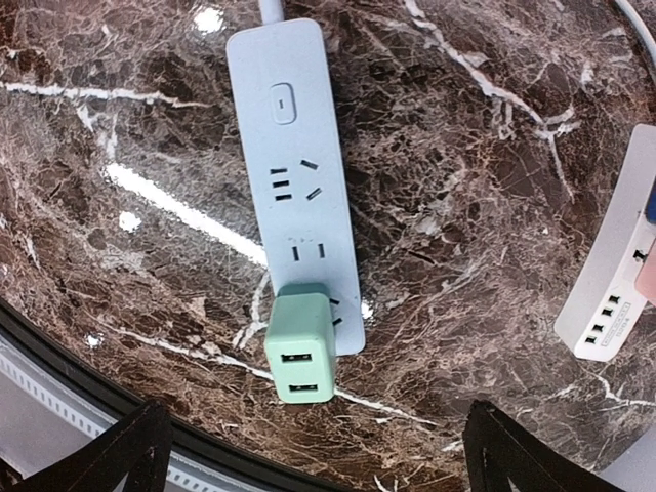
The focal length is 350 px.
**For avoiding the strip, which lateral direction is correct for the gripper?
A: left
B: right**
B

**Should the gripper move up or down in the image if it needs to get away from the strip?
A: down
B: up**
A

**As seen in the frame, should the strip be carried up or down to reach the green two-port plug?
A: down
B: up**
A

**Would moving the gripper ahead by 0.06m carry its fingertips past the green two-port plug?
A: Yes
B: No**
A

